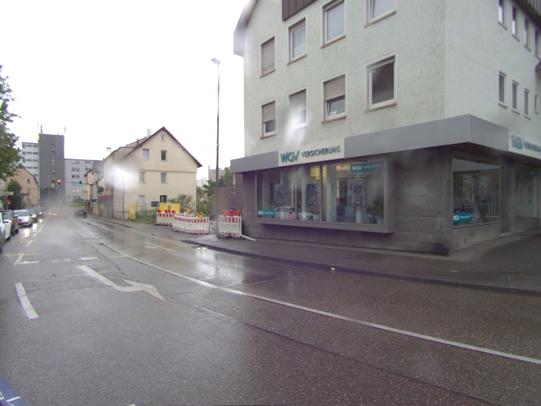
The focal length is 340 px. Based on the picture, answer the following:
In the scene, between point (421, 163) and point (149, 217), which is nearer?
point (421, 163)

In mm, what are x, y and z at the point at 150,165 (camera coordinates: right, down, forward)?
(-15430, -4656, 42417)

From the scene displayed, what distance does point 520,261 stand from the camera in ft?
27.7

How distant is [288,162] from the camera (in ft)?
43.7

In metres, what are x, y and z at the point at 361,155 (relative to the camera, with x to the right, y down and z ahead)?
(2.87, -1.45, 10.84)

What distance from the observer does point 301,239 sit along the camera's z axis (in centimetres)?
1365

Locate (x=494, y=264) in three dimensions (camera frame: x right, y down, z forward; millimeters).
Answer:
(5269, 1410, 8248)

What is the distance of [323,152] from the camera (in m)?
11.9

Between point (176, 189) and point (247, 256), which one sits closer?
point (247, 256)

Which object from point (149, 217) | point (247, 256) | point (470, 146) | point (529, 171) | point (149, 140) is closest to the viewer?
point (470, 146)

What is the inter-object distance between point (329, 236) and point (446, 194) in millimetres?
4318

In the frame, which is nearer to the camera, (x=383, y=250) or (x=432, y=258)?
(x=432, y=258)

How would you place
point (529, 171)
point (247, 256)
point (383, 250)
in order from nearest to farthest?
point (383, 250) → point (247, 256) → point (529, 171)

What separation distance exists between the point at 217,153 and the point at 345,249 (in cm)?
1102

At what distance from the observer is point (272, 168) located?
14.5m

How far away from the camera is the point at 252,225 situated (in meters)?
16.2

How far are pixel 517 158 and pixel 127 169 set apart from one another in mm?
38794

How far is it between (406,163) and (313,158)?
3.21 m

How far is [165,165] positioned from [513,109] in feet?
125

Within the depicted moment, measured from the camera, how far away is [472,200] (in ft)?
44.1

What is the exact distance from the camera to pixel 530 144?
37.2 ft

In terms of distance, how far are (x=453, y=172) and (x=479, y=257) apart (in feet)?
7.60

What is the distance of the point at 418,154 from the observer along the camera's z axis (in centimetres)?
996
